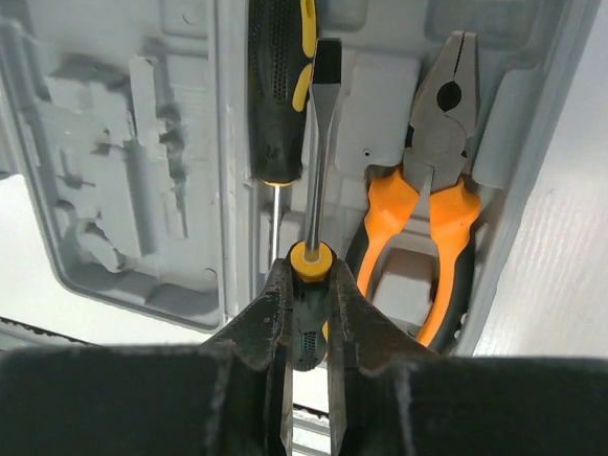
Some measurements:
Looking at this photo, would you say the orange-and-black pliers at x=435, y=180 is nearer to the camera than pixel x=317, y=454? Yes
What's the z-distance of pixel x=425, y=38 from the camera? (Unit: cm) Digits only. 14.8
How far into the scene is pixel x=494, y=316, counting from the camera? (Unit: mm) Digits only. 204
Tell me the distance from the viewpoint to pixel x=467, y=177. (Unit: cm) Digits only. 16.3
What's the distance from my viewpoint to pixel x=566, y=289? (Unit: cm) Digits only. 18.5
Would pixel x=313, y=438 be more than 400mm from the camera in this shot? No
